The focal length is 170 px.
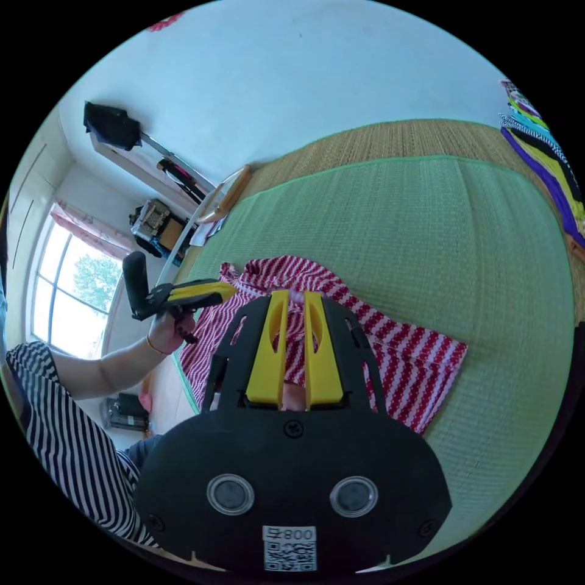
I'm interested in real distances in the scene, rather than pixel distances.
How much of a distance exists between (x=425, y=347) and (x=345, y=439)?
0.19m

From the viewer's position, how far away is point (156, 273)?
8.755 feet

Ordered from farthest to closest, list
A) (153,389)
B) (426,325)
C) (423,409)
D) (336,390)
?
(153,389) > (426,325) > (423,409) > (336,390)

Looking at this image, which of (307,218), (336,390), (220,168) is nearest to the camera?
(336,390)

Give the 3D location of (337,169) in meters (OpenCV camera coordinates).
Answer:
(0.130, -0.378, 0.417)

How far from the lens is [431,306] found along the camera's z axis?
0.607ft

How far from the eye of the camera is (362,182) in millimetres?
344

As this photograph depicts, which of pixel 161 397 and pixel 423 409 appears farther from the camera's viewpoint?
pixel 161 397

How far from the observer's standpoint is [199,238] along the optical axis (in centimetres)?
96.6

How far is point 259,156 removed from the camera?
2.593ft

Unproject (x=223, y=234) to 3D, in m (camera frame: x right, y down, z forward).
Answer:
(-0.335, -0.294, 0.746)

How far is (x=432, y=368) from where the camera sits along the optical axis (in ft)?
0.49

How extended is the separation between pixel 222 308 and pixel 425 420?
50.0cm

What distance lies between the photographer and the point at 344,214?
0.34m

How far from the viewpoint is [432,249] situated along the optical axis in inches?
8.06

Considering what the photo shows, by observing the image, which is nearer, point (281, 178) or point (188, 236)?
point (281, 178)

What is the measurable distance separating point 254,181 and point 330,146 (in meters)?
0.48

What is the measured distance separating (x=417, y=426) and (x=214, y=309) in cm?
53.5

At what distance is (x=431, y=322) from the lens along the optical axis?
0.584ft

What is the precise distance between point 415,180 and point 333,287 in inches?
11.98

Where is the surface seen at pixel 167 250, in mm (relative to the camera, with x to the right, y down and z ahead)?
(-2076, -742, 2300)

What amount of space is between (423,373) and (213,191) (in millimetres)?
1495

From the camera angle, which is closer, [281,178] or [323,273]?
[323,273]
